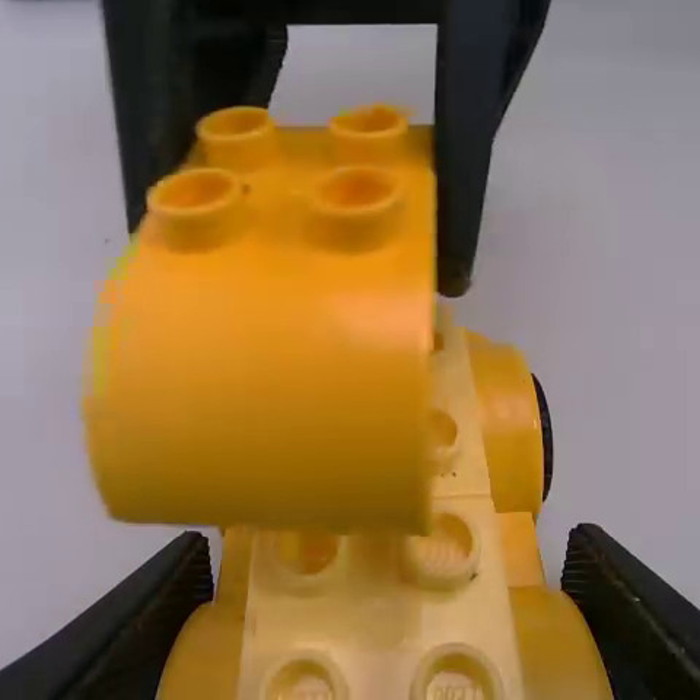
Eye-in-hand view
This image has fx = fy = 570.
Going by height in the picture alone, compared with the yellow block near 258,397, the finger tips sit lower.
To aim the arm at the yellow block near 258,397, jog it 0 inches to the left and 2 inches up.
